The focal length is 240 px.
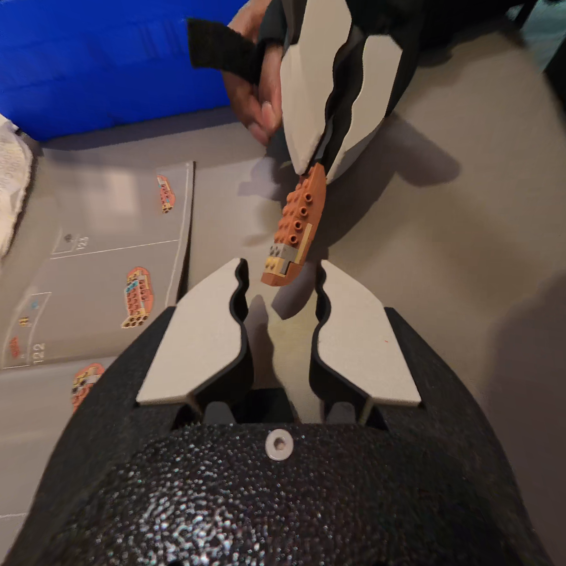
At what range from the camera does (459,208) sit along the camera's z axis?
182mm

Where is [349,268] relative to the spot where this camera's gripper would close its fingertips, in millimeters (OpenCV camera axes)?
(49, 1, 30)

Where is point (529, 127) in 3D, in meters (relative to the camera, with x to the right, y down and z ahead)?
(0.213, -0.135, 0.206)

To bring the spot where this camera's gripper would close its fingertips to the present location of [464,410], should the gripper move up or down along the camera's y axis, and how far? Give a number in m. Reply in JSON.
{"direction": "down", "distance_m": 0.043}

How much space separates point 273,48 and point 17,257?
0.872ft

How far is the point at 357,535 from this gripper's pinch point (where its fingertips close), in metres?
0.12

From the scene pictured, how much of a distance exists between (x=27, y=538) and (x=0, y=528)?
14.8cm

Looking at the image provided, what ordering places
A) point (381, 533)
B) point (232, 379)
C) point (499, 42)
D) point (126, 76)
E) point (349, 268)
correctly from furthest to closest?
point (499, 42) > point (126, 76) > point (349, 268) > point (232, 379) > point (381, 533)

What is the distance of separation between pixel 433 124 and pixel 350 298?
8.88 inches

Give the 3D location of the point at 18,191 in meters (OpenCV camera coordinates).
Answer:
(-0.258, -0.089, 0.232)

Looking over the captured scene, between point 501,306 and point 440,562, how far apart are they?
6.45 inches

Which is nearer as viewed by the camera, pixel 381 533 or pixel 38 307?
pixel 381 533

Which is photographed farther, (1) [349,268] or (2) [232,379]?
(1) [349,268]

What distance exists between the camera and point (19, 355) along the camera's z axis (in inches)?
6.39

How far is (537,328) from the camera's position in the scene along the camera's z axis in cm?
14.3

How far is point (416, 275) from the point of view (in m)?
0.17

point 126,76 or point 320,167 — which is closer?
point 320,167

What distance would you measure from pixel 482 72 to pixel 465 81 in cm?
2.2

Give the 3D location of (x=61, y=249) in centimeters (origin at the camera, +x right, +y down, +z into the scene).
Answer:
(-19.2, -2.9, 20.6)

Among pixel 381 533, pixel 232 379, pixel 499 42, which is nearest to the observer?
pixel 381 533

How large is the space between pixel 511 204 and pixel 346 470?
0.748 feet

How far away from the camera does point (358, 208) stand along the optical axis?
0.630 ft

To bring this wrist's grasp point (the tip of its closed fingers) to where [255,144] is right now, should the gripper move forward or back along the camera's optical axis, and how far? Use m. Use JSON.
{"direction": "forward", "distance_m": 0.093}

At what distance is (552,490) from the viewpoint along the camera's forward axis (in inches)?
4.49

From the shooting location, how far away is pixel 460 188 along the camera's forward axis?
0.619ft

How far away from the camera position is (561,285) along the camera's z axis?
0.15 meters

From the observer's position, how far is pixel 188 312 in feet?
0.29
